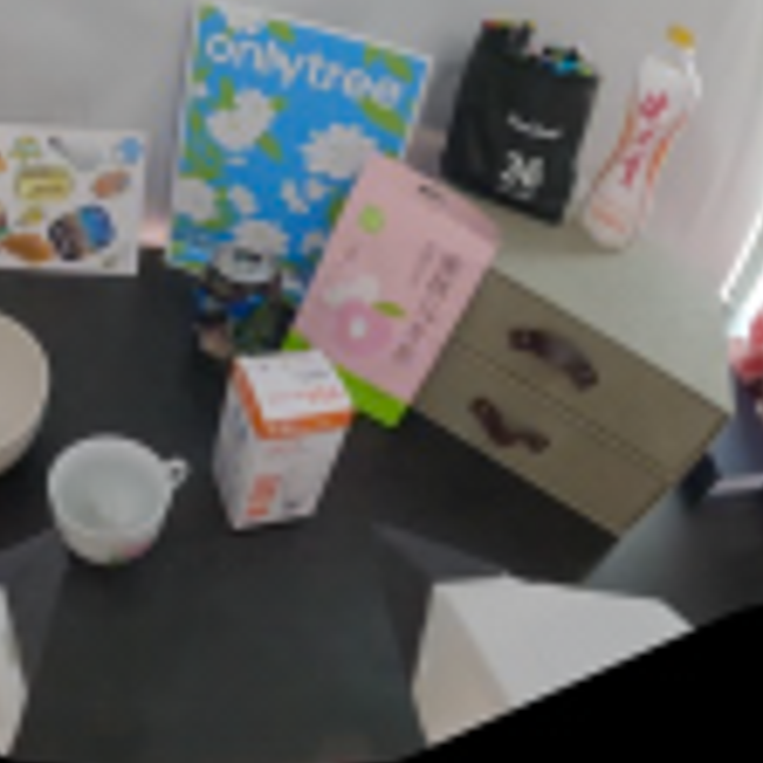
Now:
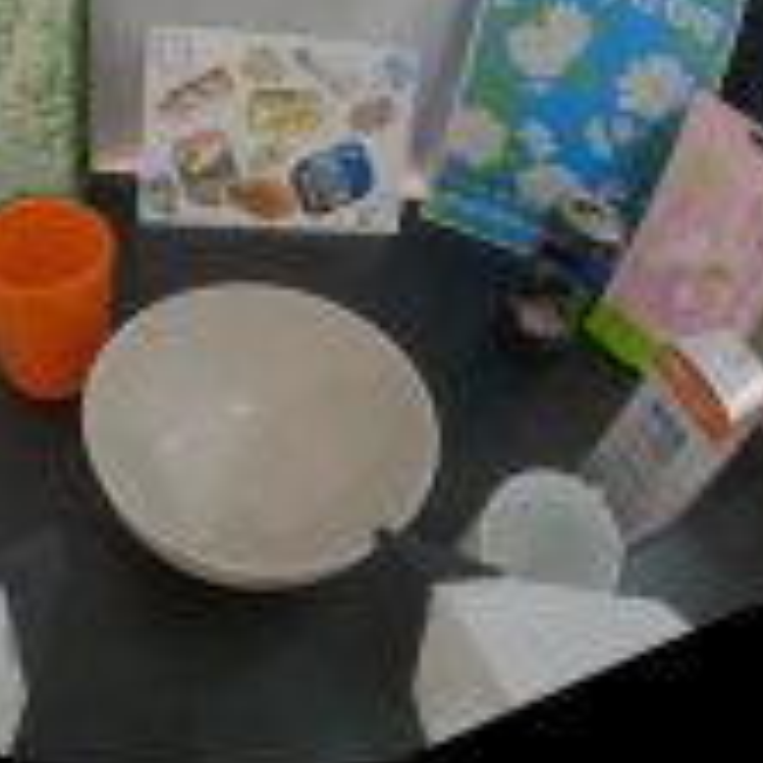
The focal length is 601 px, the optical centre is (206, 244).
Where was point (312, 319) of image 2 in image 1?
[0, 329]
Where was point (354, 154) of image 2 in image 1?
[96, 214]
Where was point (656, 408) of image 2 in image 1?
[236, 409]
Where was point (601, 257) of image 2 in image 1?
[252, 294]
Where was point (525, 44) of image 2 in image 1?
[221, 125]
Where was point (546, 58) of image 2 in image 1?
[239, 135]
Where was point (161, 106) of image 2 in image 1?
out of view
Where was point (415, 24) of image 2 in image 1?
[142, 113]
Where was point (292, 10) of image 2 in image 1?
[46, 108]
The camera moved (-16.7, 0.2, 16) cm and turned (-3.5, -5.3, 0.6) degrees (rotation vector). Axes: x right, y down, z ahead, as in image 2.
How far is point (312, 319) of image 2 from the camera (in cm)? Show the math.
In image 1: (0, 329)
Lens distortion: too large to triangulate
Estimated depth ≈ 29.3 cm
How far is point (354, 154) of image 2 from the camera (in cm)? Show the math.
In image 1: (96, 214)
Lens distortion: small
Without the rotation = (96, 214) rotated by (3.5, 5.3, -0.6) degrees = (152, 178)
Shift in x = 152 − 354 = -202 px
Pixels from centre = 152 − 206 = -54 px
Depth = (focal length × move right − pixels from centre × move ahead) ÷ shift = (601 × (-16.7) − (-54) × 16) ÷ (-202) = (-10036.7 − (-864)) ÷ (-202) = -9172.7 ÷ (-202) = 45.4 cm
